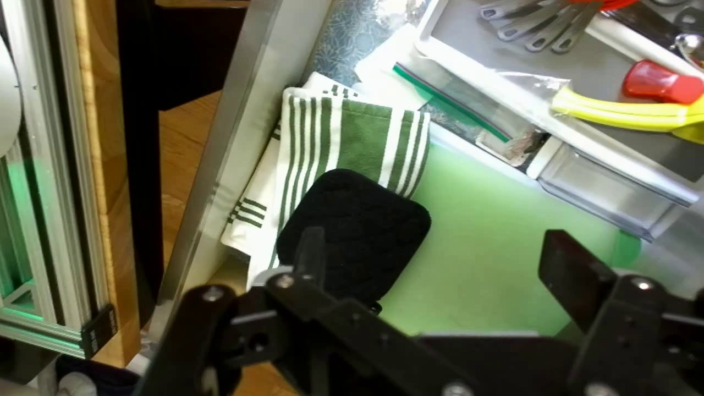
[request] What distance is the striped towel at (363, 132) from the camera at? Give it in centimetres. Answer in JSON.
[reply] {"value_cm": 44.1}
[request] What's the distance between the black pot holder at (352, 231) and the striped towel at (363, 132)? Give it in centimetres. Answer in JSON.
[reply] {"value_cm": 11.6}
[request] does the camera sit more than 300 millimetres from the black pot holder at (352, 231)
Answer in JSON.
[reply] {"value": true}
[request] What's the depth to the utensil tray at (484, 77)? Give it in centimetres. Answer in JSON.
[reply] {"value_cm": 47.1}
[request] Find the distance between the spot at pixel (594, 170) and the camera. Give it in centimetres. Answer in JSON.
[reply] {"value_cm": 50.2}
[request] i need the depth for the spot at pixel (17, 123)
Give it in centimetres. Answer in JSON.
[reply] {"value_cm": 26.8}
